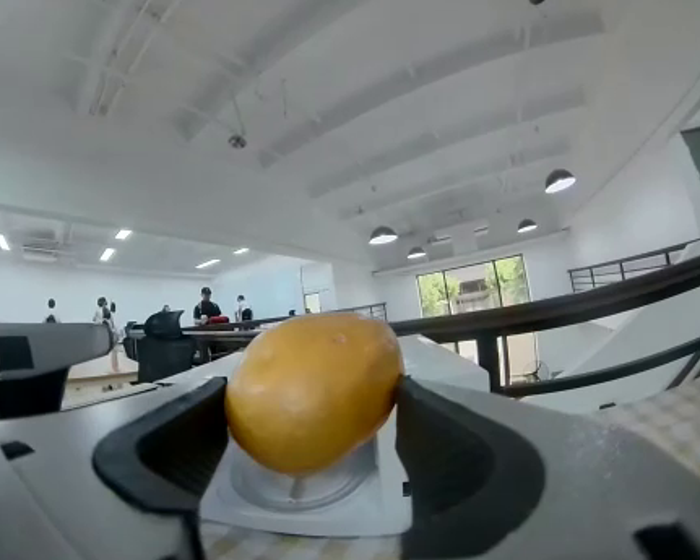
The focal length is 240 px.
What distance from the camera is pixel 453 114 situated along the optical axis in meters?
3.295

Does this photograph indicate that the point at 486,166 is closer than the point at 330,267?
Yes

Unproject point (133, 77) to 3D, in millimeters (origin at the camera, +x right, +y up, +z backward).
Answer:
(-2124, 2071, -1379)

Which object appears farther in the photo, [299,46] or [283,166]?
[283,166]

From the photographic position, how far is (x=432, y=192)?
203.81 inches

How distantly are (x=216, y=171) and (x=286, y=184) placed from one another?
1.629 meters

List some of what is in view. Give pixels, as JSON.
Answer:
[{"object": "food", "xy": [311, 392]}]

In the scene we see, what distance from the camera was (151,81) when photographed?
156.2 centimetres

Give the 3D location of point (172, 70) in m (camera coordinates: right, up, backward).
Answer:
(-1.747, 2.166, -1.564)

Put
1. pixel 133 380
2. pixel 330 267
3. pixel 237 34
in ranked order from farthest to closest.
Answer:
pixel 330 267 > pixel 237 34 > pixel 133 380

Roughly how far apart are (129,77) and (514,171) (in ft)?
21.515

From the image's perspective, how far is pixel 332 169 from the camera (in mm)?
4457

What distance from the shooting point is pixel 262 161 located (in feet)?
12.270

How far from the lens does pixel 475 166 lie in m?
4.656

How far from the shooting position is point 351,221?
639.9cm

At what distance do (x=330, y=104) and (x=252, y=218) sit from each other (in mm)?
2177

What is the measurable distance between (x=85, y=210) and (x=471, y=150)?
5.903m

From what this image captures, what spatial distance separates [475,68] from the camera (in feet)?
7.905
